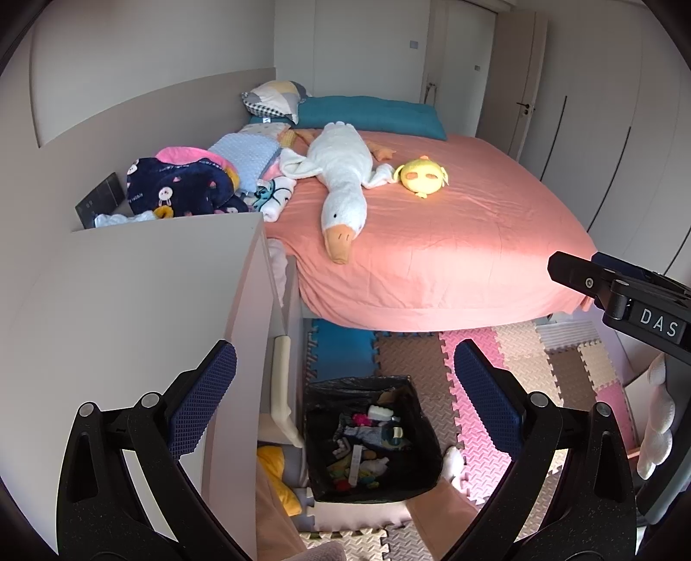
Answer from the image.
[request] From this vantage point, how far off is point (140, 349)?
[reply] ~20.1 centimeters.
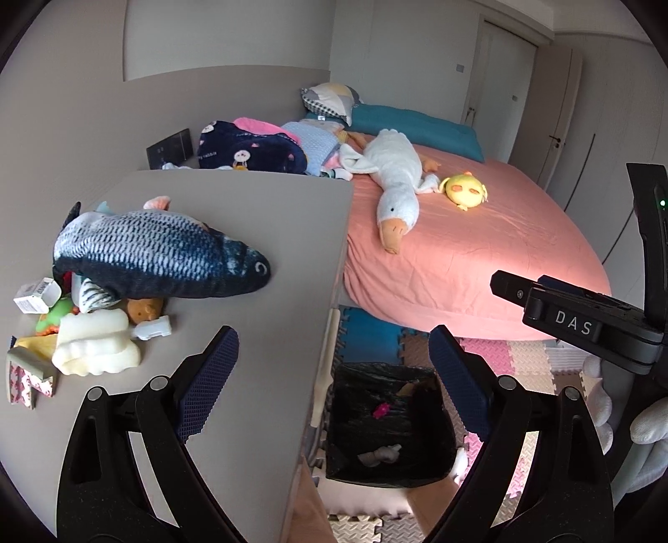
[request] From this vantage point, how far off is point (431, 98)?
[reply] ~226.9 centimeters.
